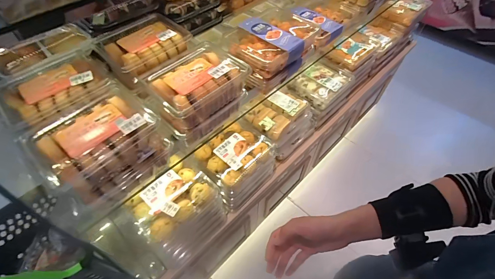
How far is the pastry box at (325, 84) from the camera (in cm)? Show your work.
Edges: (351, 74), (319, 109)
Real size ≈ 18.8 cm
Size in pixels = √((351 - 319)² + (109 - 74)²) = 47 px
Focal length ≈ 250 px
Depth = focal length · real size / size in pixels = 250 · 18.8 / 47 = 100.0 cm
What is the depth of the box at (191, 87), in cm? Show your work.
Edges: (160, 117), (243, 61)
Real size ≈ 21.7 cm
Size in pixels = √((243 - 160)² + (117 - 61)²) = 100 px
Depth = focal length · real size / size in pixels = 250 · 21.7 / 100 = 54.2 cm
